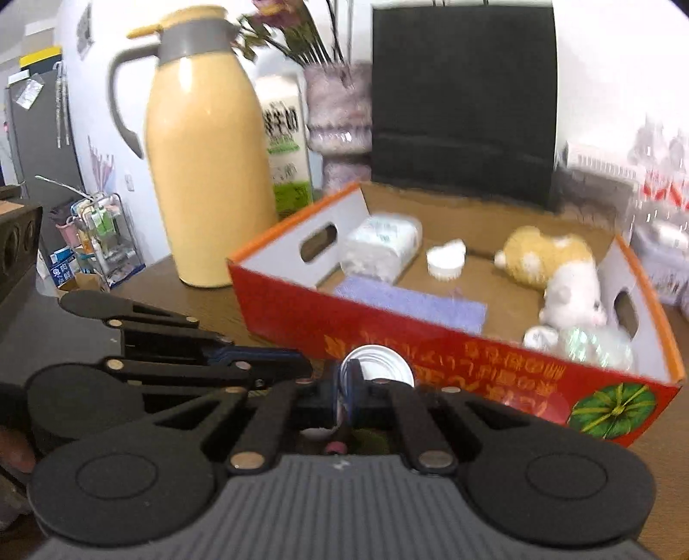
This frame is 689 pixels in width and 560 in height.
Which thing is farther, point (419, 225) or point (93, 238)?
point (93, 238)

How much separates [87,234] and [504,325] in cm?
181.1

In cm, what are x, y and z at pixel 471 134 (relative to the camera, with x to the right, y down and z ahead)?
(15.5, -18.8, 33.7)

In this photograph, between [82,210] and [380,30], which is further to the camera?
[82,210]

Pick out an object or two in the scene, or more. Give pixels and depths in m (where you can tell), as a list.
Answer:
- round white lid [379, 362]
- yellow-and-white plush toy [547, 259]: 0.261 m
- purple cloth [409, 302]: 0.278 m
- milk carton [282, 142]: 0.450 m
- tall yellow thermos [203, 172]: 0.270 m

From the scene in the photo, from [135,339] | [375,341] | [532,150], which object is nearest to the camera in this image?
[135,339]

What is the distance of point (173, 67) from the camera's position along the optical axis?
221 mm

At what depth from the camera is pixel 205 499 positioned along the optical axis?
0.041 meters

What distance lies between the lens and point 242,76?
0.261 meters

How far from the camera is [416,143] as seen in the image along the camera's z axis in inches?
15.09

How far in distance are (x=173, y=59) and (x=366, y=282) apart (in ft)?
0.981

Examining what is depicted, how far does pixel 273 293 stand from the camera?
0.218 metres

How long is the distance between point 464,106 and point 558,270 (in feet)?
0.733

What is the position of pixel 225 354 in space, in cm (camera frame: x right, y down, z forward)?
(-6.0, 3.3, 15.2)

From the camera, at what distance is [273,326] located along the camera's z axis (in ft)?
0.792

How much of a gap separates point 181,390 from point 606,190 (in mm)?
424

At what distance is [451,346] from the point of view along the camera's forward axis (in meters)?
0.165

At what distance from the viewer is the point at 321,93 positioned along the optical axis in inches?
15.70
